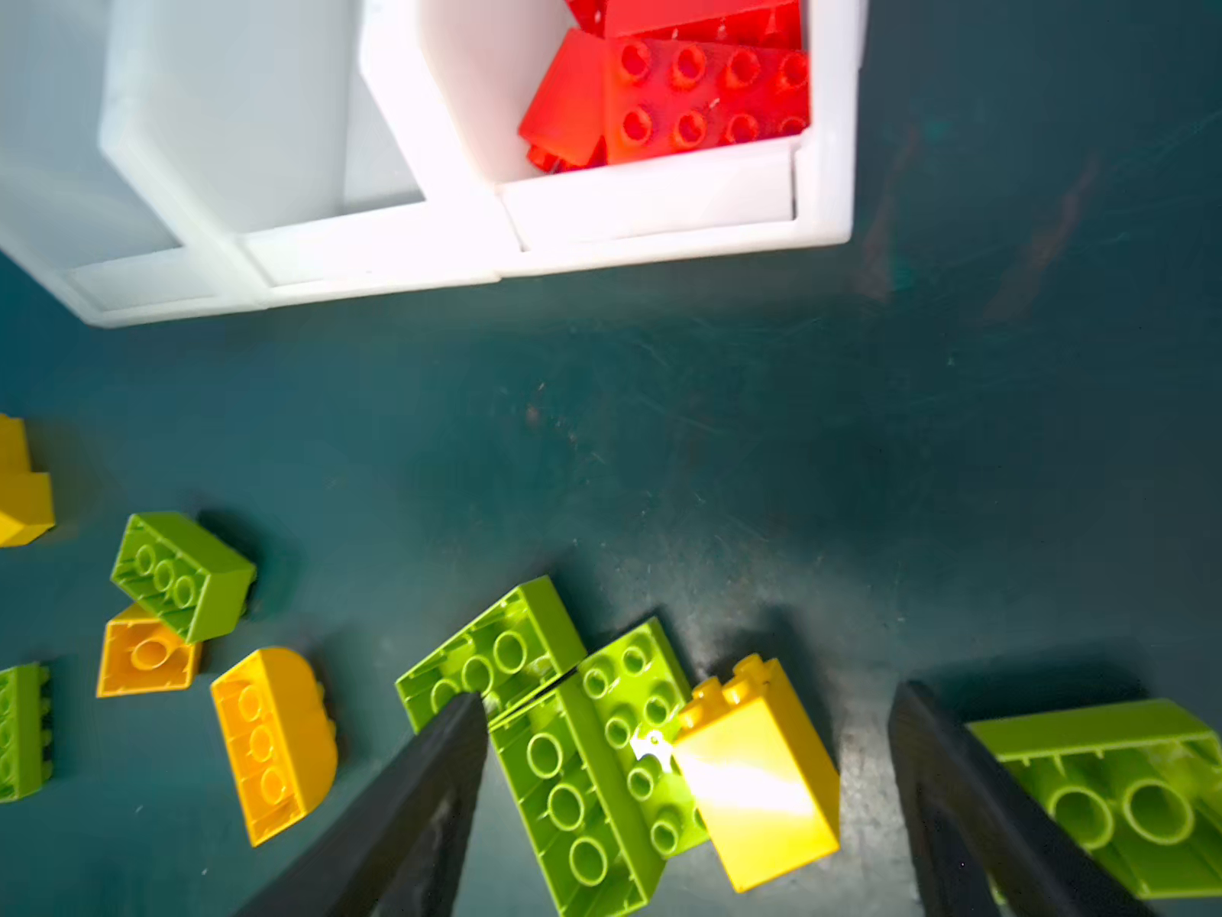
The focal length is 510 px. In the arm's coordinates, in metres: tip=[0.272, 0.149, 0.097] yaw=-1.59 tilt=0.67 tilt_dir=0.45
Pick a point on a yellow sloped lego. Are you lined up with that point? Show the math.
Yellow sloped lego: at (276, 724)
Going straight down, the gripper lands at: (746, 611)
Gap right in the image: about -0.190 m
Gap up in the image: about -0.050 m
Image right, in the arm's axes = (cos(yaw), sin(yaw)) = (cos(-1.59), sin(-1.59)) = (-0.019, -1.000)
Image up, in the arm's axes = (-sin(yaw), cos(yaw)) = (1.000, -0.019)
Move = gap right * image right + gap up * image up = -0.190 * (-0.019, -1.000) + (-0.050) * (1.000, -0.019) = (-0.046, 0.191) m
Goal = tip + move = (0.272, 0.149) + (-0.046, 0.191) = (0.226, 0.340) m
Length of the move = sqrt((-0.046)^2 + 0.191^2) = 0.196 m
Lined up (within 0.02 m)? 0.196 >= 0.02, so no
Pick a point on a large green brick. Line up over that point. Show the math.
Large green brick: at (520, 647)
Going straight down, the gripper lands at: (746, 611)
Gap right in the image: about -0.080 m
Gap up in the image: about -0.014 m
Image right, in the arm's axes = (cos(yaw), sin(yaw)) = (cos(-1.59), sin(-1.59)) = (-0.019, -1.000)
Image up, in the arm's axes = (-sin(yaw), cos(yaw)) = (1.000, -0.019)
Move = gap right * image right + gap up * image up = -0.080 * (-0.019, -1.000) + (-0.014) * (1.000, -0.019) = (-0.012, 0.080) m
Goal = tip + move = (0.272, 0.149) + (-0.012, 0.080) = (0.260, 0.229) m
Length of the move = sqrt((-0.012)^2 + 0.080^2) = 0.081 m
Lined up already (within 0.02 m)? 0.081 >= 0.02, so no
